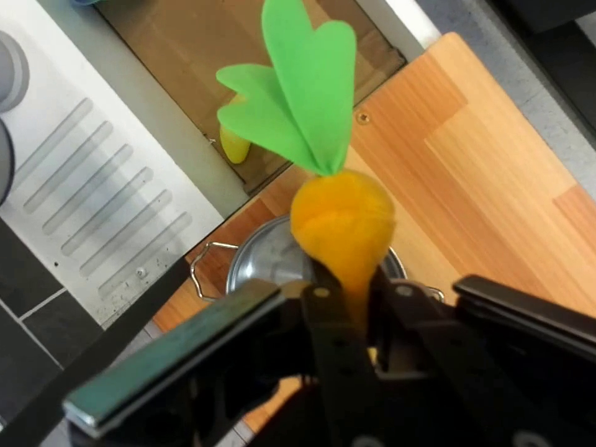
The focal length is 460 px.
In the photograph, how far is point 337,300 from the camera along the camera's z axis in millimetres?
125

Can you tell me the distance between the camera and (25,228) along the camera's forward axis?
29.0cm

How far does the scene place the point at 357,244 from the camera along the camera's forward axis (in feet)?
0.487

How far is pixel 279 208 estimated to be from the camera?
0.269 metres

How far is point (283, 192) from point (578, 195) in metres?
0.158

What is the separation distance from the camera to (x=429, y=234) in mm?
265

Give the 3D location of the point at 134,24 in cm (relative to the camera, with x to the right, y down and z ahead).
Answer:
(-13.5, -16.4, 36.7)

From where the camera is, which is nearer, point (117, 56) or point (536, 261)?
point (536, 261)

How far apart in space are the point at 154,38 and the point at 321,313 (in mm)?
329

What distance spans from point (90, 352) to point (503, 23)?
828 millimetres

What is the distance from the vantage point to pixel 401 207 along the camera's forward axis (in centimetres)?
26.2

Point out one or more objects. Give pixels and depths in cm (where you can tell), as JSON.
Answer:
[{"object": "sink", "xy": [144, 92], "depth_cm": 31.9}, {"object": "banana", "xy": [235, 144]}]

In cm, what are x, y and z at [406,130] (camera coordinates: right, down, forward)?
(5.8, -5.1, 25.3)

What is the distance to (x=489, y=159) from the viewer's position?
0.253 m

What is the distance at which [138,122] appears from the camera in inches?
10.58

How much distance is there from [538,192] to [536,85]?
68.4 cm

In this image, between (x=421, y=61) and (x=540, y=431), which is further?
(x=421, y=61)

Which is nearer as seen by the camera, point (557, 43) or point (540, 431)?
point (540, 431)
